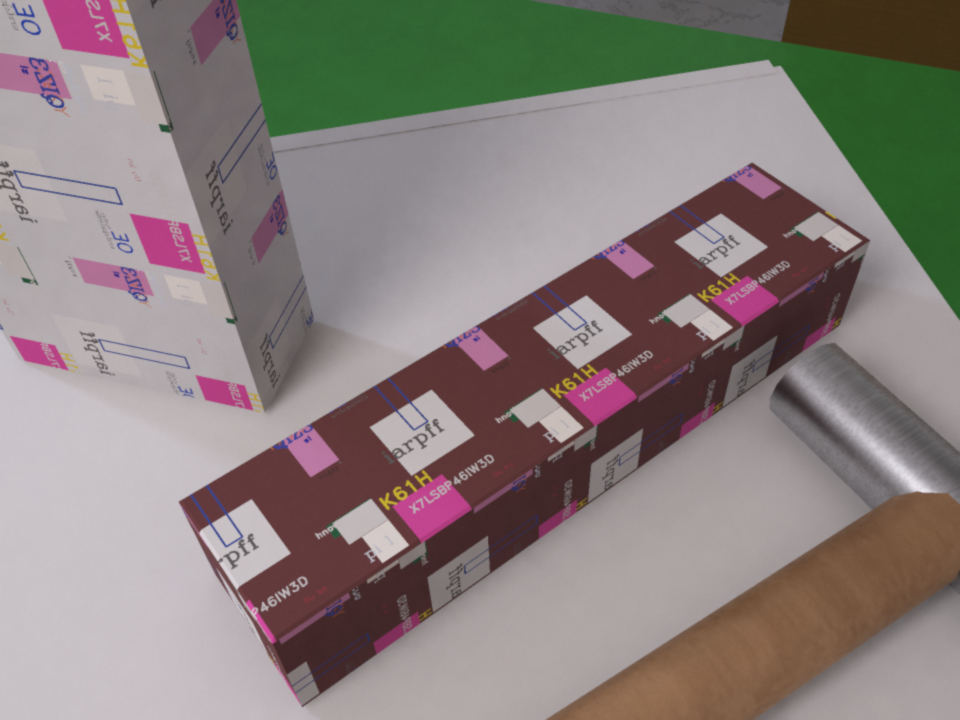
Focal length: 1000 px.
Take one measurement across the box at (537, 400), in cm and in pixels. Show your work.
Actual span ≈ 5.8 cm
Opposite edges: (485, 320), (599, 494)
Apparent span = √((599 - 485)² + (494 - 320)²) = 208 px
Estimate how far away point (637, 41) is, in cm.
109.2
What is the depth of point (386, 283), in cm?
33.9
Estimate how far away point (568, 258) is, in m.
0.344
